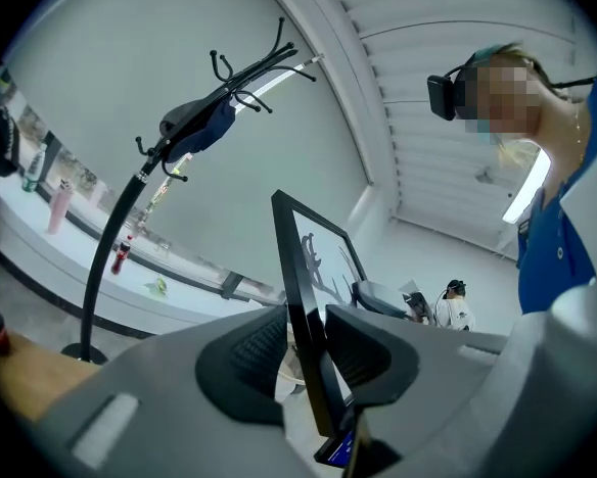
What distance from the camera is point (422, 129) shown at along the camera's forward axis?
1174mm

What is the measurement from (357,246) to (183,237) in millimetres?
1952

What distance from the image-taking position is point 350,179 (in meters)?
1.786

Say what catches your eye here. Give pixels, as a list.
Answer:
- black coat stand (137,179)

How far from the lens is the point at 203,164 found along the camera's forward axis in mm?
813

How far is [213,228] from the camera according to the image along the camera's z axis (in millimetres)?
994

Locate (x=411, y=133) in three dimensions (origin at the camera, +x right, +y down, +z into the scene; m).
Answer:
(1.317, -1.249, 1.317)

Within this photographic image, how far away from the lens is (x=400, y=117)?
4.076 ft

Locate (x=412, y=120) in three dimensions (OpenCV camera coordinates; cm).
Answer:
(123.8, -131.3, 116.6)

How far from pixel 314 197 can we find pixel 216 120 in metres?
1.215

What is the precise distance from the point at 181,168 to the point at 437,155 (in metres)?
2.504

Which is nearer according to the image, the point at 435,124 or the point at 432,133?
the point at 435,124

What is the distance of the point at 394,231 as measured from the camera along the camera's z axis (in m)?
2.577

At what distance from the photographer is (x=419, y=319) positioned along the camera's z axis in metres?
0.172

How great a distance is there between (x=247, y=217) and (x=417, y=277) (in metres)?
2.581

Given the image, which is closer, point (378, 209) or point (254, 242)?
point (254, 242)

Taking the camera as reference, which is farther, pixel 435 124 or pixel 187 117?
pixel 435 124

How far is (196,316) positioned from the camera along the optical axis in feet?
2.910
